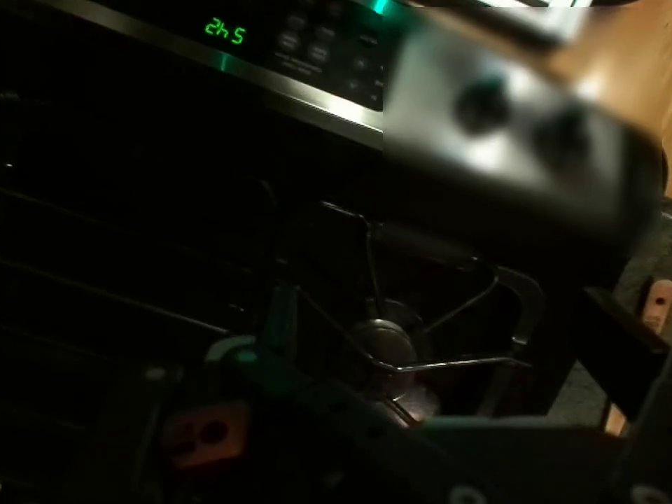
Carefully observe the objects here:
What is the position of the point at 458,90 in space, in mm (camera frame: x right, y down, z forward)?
(98, -129, 411)

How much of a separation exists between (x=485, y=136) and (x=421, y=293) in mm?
138

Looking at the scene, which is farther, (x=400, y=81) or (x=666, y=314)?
(x=666, y=314)

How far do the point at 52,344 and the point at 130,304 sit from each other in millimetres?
72

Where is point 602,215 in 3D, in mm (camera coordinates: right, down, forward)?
(224, -31, 432)

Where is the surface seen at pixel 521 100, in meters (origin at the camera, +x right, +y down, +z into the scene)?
(0.150, -0.123, 0.418)

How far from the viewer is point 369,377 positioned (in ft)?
1.381

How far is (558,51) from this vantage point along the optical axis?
470 millimetres

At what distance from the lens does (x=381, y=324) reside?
0.428 m

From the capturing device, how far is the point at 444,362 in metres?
0.441

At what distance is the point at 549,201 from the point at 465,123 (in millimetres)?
95

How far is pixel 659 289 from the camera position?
0.452 metres

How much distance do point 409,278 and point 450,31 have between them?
206 mm

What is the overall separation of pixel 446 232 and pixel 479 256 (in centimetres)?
3.2

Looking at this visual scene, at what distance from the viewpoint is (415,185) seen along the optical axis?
409 mm

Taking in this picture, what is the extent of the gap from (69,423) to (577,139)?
0.486 m

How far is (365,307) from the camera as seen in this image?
426 mm

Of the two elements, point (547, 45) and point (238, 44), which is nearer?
point (238, 44)

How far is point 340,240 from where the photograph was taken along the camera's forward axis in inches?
16.05

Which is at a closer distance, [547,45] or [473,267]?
[473,267]

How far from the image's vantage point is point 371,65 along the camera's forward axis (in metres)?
0.400
